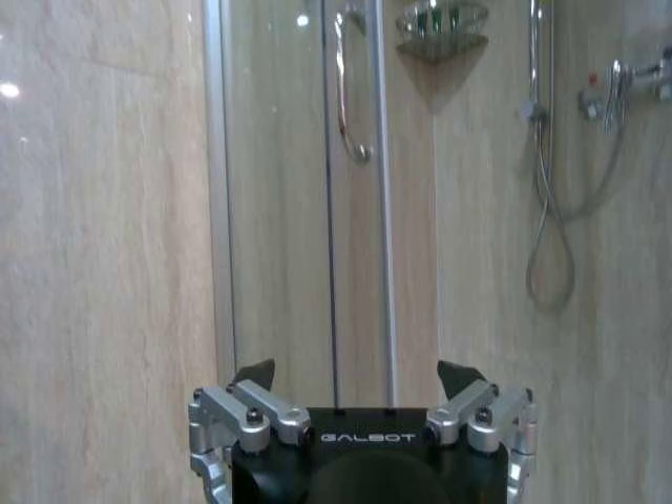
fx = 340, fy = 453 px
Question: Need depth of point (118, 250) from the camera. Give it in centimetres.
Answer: Depth: 64.8 cm.

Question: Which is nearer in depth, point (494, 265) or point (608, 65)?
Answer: Point (608, 65) sits closer.

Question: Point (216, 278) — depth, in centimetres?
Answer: 74.5 cm from the camera.

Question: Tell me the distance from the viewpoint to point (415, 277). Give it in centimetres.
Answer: The depth is 121.5 cm.

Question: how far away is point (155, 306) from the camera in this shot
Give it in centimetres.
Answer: Maybe 69.1 cm.

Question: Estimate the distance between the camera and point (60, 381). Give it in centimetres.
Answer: I'd say 59.7 cm.

